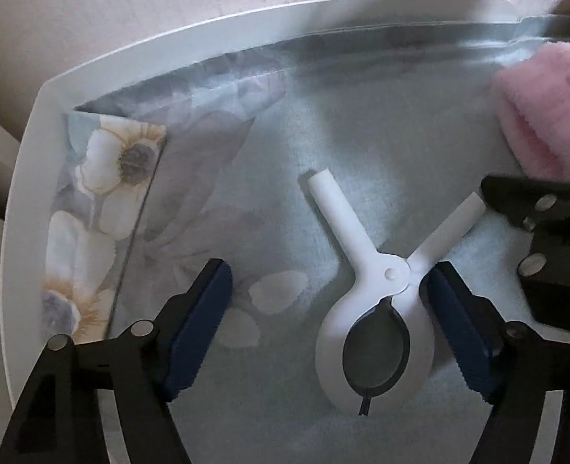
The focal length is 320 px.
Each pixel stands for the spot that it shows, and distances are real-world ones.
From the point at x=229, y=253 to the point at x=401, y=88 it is 11.1 cm.
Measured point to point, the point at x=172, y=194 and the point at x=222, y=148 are 3.1 cm apart.
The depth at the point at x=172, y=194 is 13.7 cm.
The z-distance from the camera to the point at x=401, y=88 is 13.9 cm.
